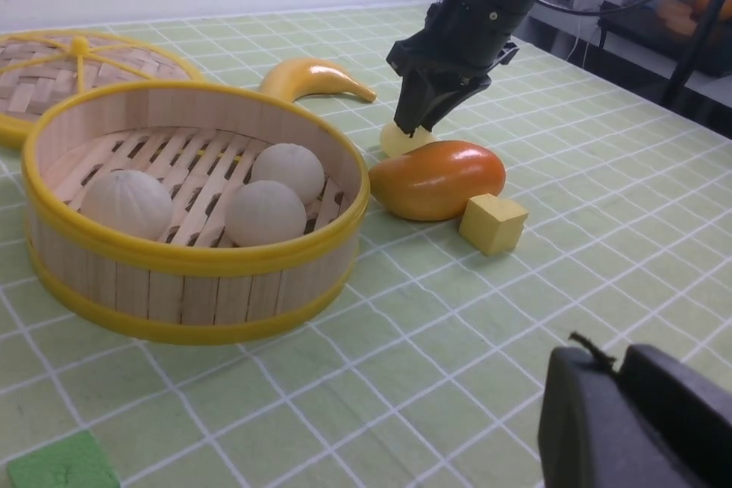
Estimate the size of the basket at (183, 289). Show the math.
Physical span ≈ 19.9 cm
Opposite edges: (27, 212), (364, 212)
Span in pixels = 364 - 27 = 337 px
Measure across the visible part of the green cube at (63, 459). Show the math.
Physical span ≈ 4.0 cm
Opposite edges: (16, 459), (106, 459)
Span in pixels = 106 - 16 = 90 px
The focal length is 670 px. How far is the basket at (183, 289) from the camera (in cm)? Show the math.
Distance = focal length · physical span / span in pixels = 670 · 19.9 / 337 = 39.6 cm
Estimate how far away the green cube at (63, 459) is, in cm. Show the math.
Distance = focal length · physical span / span in pixels = 670 · 4.0 / 90 = 29.8 cm
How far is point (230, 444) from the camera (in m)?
0.341
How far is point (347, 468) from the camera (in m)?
0.343
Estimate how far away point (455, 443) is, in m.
0.370
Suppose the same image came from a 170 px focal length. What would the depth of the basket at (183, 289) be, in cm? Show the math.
Distance = focal length · physical span / span in pixels = 170 · 19.9 / 337 = 10.0 cm
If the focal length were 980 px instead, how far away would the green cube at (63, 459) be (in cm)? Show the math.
Distance = focal length · physical span / span in pixels = 980 · 4.0 / 90 = 43.6 cm
